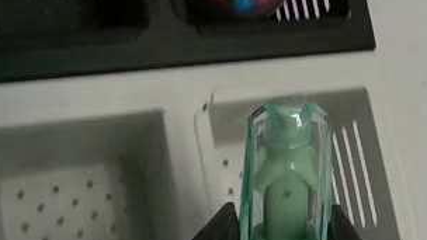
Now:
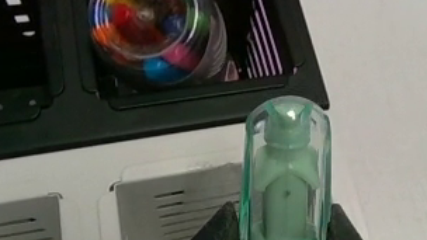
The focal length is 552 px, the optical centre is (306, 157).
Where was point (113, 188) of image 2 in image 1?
[206, 107]
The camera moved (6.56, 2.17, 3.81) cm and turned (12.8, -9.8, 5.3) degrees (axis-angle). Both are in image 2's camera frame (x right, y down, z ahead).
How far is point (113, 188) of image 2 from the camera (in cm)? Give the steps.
In image 1: (206, 107)
Lens distortion: small
With the camera's turn undone = (206, 107) rotated by (-12.8, 9.8, -5.3) degrees = (303, 236)
Parallax in x = 303 - 113 = 190 px
Pixels from centre = 303 - 306 = -3 px
Depth = (focal length * move right - pixels from centre * move ahead) / parallax = (552 * 6.56 - (-3) * 3.81) / 190 = (3621.12 - (-11.43)) / 190 = 3632.55 / 190 = 19.1 cm
